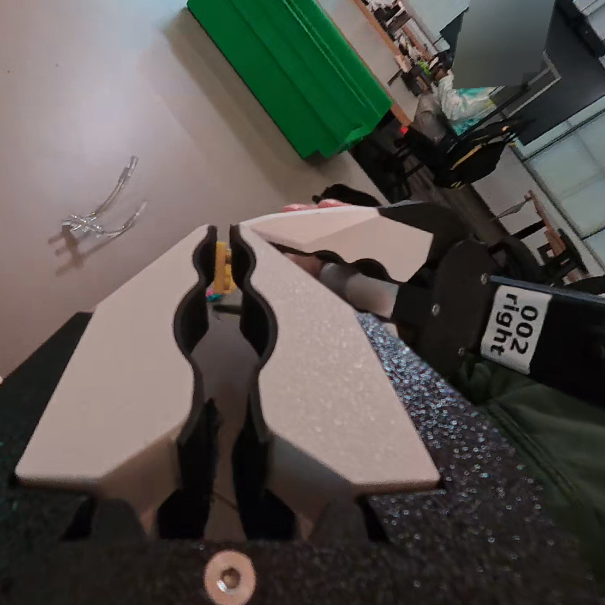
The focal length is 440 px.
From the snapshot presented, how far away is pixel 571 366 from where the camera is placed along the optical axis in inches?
8.54

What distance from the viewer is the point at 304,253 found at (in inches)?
6.56

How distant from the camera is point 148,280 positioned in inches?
3.95

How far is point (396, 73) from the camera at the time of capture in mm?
2284

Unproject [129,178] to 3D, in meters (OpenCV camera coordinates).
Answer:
(-0.120, -0.086, 0.278)

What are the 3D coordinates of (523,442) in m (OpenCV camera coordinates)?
(0.132, 0.085, 0.313)

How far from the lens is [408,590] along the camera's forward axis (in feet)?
0.178

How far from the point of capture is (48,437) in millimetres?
65

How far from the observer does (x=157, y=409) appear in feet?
0.236

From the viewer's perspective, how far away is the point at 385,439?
2.94 inches

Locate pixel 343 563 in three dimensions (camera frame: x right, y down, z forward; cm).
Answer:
(0.4, 3.0, 5.5)

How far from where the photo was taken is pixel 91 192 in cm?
26.5
